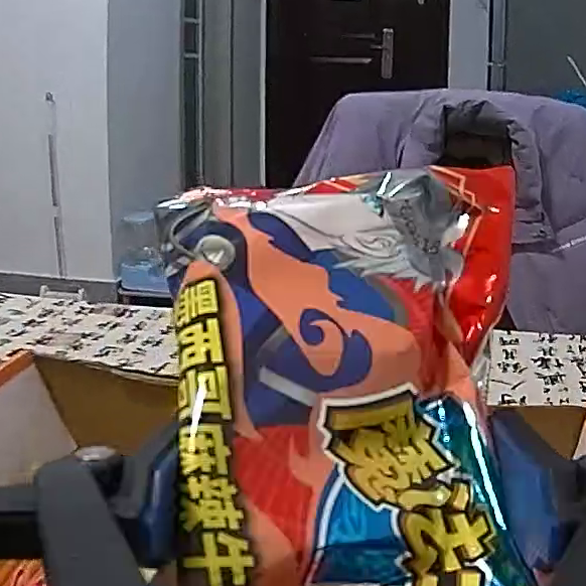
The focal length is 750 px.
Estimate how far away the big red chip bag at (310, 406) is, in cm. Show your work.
True span ~ 5.2 cm
Edges: (179, 414), (480, 398)
Span in pixels = sqrt((480 - 179)**2 + (414 - 398)**2) = 301 px
Distance from the camera = focal length * true span / span in pixels = 750 * 5.2 / 301 = 13.0 cm
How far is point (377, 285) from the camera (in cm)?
14.3
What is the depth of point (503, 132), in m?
1.153
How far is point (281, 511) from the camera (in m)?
0.112
